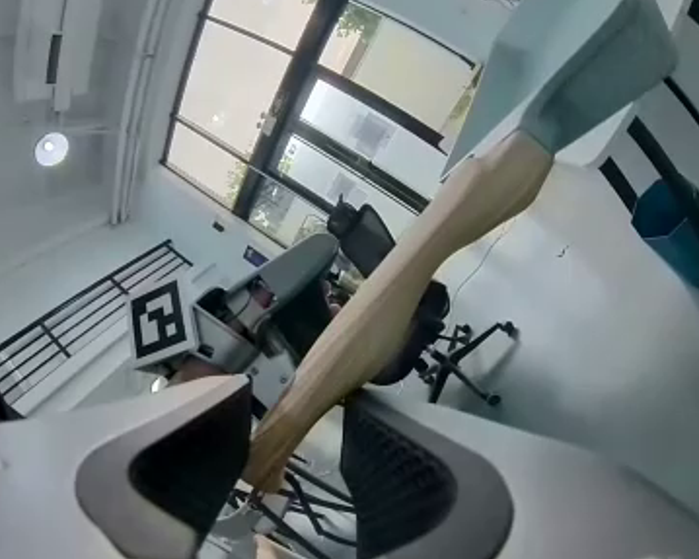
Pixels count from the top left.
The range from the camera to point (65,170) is 3.217 metres.
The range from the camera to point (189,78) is 3.321 metres.
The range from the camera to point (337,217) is 1.555 metres.
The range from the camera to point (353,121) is 3.262 metres.
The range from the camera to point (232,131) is 3.640 metres.
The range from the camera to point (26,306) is 2.511 metres.
